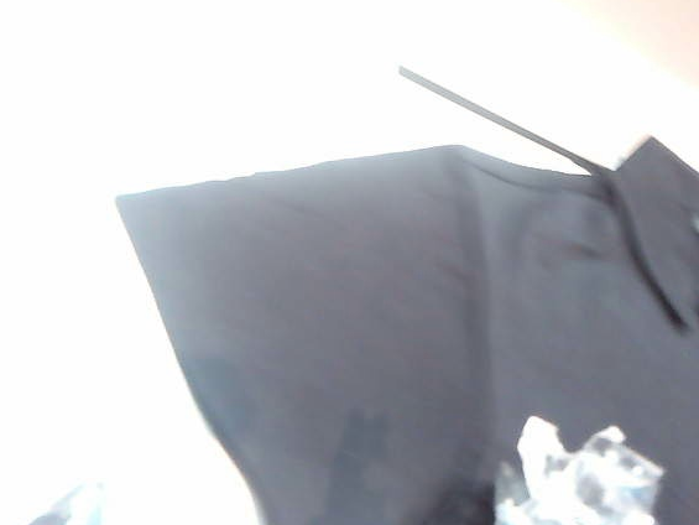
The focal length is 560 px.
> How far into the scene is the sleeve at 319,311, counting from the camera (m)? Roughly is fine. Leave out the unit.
0.24
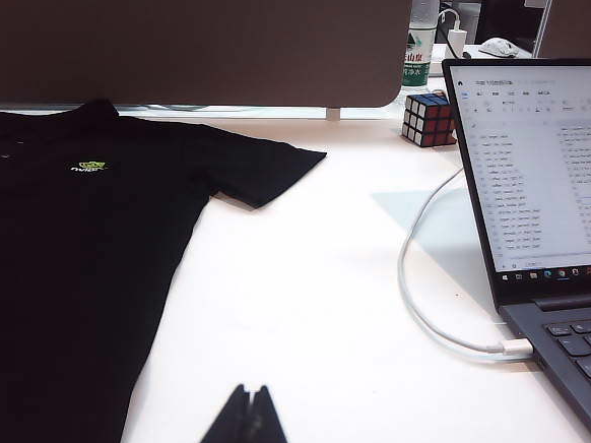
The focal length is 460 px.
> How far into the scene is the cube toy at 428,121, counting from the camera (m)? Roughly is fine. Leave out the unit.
0.62
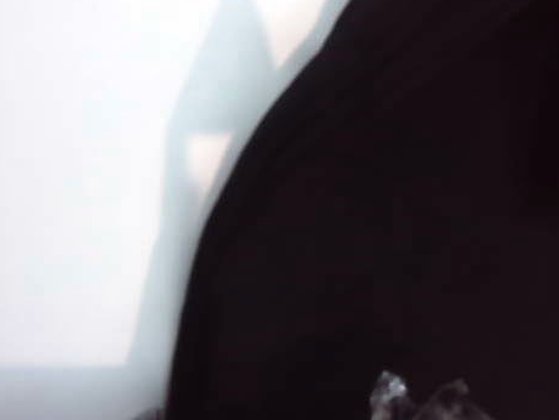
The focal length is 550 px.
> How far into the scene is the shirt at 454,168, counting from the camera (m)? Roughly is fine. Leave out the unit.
0.12
